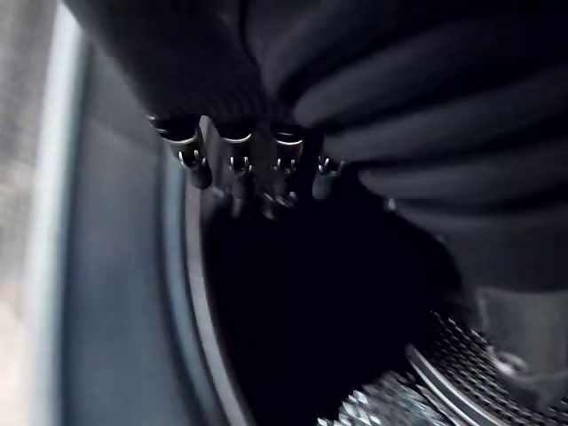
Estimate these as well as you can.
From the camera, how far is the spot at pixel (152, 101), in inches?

It's roughly 4 inches from the lens.

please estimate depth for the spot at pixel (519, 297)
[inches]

The camera is 3 inches from the spot at pixel (519, 297).

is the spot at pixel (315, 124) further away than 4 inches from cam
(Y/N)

N

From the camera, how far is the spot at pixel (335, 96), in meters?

About 0.06 meters.

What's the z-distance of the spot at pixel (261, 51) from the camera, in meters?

Roughly 0.06 meters.

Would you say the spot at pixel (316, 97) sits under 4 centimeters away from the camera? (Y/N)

N

